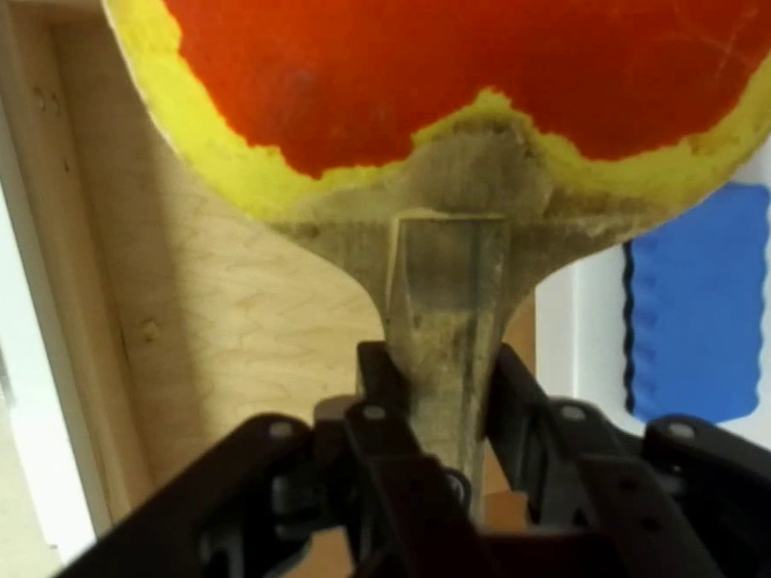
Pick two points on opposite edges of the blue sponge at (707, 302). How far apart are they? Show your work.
True size: about 6.1 cm
Opposite edges: (625, 298), (764, 305)
Apparent size = sqrt((764 - 625)^2 + (305 - 298)^2) = 139 px
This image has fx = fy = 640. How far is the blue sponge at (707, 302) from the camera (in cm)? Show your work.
Distance = focal length * true size / apparent size = 640 * 6.1 / 139 = 28.1 cm
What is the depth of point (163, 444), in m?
0.443
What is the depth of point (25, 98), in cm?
28.4
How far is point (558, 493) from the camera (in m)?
0.116
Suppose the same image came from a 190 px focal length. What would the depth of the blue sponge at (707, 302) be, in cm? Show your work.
Distance = focal length * true size / apparent size = 190 * 6.1 / 139 = 8.3 cm
